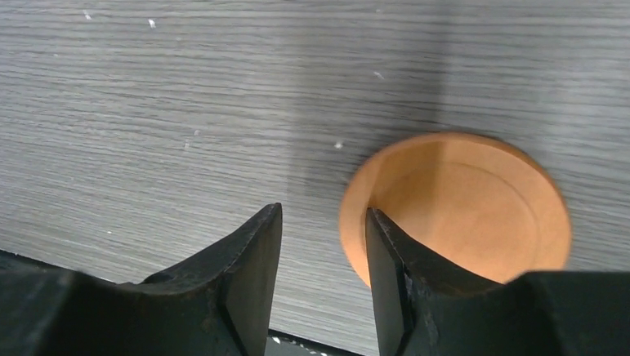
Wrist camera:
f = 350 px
Which object, the spot at column 311, row 278 or the spot at column 502, row 332, has more distance to the camera?
=> The spot at column 311, row 278 is more distant.
For my depth test, please say which of the spot at column 171, row 161 and the spot at column 442, row 246 is the farther object.
=> The spot at column 171, row 161 is further.
What's the depth to the spot at column 171, row 84?
=> Roughly 16.3 cm from the viewpoint.
